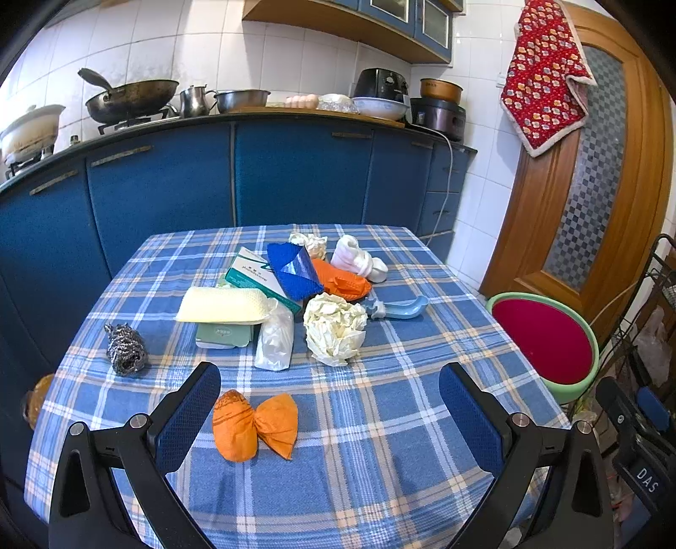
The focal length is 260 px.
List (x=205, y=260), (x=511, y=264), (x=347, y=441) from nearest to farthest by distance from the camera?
1. (x=347, y=441)
2. (x=205, y=260)
3. (x=511, y=264)

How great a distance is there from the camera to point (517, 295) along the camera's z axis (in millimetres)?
420

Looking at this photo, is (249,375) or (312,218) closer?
(249,375)

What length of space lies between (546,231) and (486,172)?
18.01 inches

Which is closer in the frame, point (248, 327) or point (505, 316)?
point (248, 327)

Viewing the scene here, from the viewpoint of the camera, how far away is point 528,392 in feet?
0.671

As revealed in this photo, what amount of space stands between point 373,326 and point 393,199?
83.2 cm

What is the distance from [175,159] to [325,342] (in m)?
0.566

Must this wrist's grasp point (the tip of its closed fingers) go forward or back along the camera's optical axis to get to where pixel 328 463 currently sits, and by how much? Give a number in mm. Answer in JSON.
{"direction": "forward", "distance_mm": 29}

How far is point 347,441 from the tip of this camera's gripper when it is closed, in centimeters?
9.5

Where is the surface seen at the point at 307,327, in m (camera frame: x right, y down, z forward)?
(-0.022, 0.036, 0.237)

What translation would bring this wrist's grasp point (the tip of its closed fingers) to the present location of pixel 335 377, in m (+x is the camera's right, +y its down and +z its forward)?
(0.003, 0.045, 0.095)

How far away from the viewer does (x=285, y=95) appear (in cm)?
95.6

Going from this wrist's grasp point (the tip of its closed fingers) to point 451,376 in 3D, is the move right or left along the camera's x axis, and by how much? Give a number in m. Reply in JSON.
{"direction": "right", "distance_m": 0.049}

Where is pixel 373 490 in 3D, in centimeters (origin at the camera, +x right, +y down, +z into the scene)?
(2.9, 14.2, 14.2)

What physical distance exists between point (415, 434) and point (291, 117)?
0.724 metres

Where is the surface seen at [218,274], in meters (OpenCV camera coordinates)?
(-0.165, -0.021, 0.354)

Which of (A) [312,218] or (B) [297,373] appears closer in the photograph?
(B) [297,373]

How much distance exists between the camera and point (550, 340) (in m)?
0.394

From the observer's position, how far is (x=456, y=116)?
96.8cm

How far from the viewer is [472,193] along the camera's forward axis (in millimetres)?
1255

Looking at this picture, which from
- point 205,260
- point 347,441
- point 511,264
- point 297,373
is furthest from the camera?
point 511,264

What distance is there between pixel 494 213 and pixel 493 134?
448 mm

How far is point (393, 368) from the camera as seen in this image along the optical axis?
0.778 ft

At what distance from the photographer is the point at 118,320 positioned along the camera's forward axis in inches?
9.87

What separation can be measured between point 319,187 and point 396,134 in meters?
0.382

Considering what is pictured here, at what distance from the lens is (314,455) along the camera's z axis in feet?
0.540
